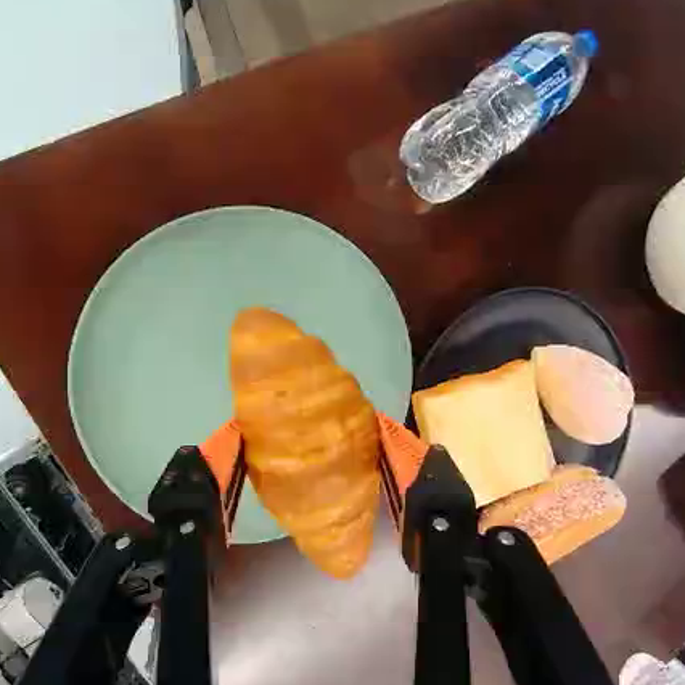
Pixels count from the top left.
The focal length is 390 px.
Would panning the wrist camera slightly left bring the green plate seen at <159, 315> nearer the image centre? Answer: yes
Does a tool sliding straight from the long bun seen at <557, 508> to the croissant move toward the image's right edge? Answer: no
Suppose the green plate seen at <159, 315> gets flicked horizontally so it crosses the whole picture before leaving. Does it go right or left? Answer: right
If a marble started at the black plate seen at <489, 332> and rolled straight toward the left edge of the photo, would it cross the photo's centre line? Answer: yes
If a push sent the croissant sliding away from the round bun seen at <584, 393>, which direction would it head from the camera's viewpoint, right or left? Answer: left
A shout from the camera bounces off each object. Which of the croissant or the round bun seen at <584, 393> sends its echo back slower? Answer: the round bun
